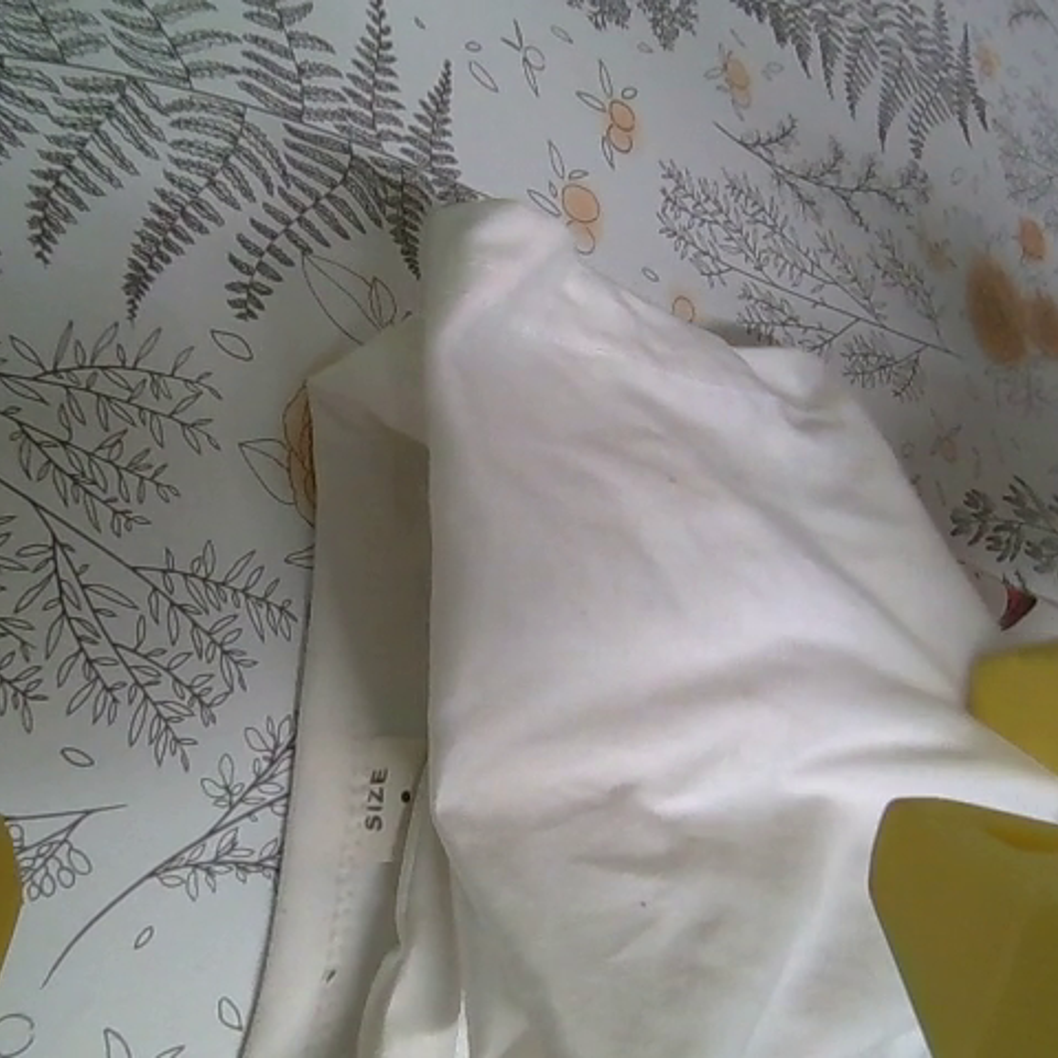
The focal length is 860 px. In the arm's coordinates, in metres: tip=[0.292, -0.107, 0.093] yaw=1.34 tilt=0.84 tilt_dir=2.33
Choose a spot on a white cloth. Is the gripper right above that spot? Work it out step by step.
White cloth: at (691, 640)
Going straight down, the gripper lands at: (225, 796)
Gap right in the picture ≈ 0.083 m
Gap up in the picture ≈ 0.028 m
Picture right, in the arm's axes = (cos(yaw), sin(yaw)) = (cos(1.34), sin(1.34)) = (0.229, 0.973)
Picture up, in the arm's axes = (-sin(yaw), cos(yaw)) = (-0.973, 0.229)
Move = gap right · picture right + gap up · picture up = 0.083 · (0.229, 0.973) + 0.028 · (-0.973, 0.229) = (-0.008, 0.087) m
Goal = tip + move = (0.292, -0.107) + (-0.008, 0.087) = (0.284, -0.020) m
Distance to move = √((-0.008)² + 0.087²) = 0.087 m
Lined up (within 0.02 m)? 0.087 ≥ 0.02, so no
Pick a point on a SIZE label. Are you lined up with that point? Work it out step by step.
SIZE label: at (391, 761)
Going straight down, the gripper lands at: (225, 796)
Gap right in the picture ≈ 0.035 m
Gap up in the picture ≈ 0.005 m
Picture right, in the arm's axes = (cos(yaw), sin(yaw)) = (cos(1.34), sin(1.34)) = (0.229, 0.973)
Picture up, in the arm's axes = (-sin(yaw), cos(yaw)) = (-0.973, 0.229)
Move = gap right · picture right + gap up · picture up = 0.035 · (0.229, 0.973) + 0.005 · (-0.973, 0.229) = (0.003, 0.035) m
Goal = tip + move = (0.292, -0.107) + (0.003, 0.035) = (0.295, -0.072) m
Distance to move = √(0.003² + 0.035²) = 0.035 m
Lined up (within 0.02 m)? 0.035 ≥ 0.02, so no
